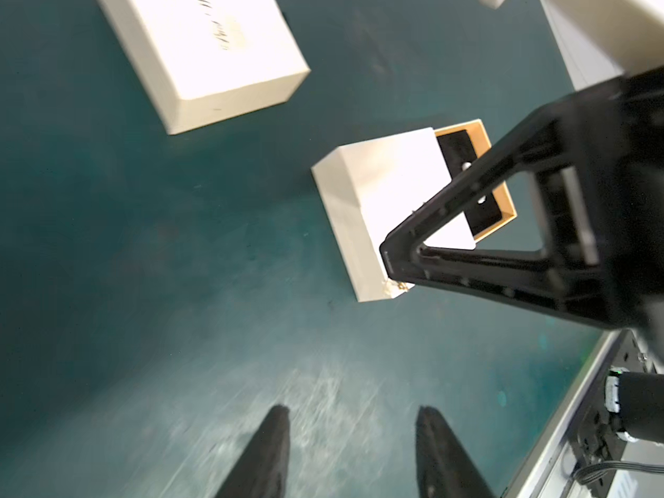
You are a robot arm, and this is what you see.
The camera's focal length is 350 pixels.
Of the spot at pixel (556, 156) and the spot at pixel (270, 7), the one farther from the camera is the spot at pixel (270, 7).
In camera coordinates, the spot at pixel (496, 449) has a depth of 28 centimeters.
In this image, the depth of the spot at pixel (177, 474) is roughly 17 centimeters.
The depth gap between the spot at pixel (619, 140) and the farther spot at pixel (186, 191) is 11 centimeters.
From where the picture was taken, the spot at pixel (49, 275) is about 16 centimeters away.
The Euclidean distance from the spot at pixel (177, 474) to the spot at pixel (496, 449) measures 23 centimeters.
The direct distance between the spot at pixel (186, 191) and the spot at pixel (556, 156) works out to 17 centimeters.
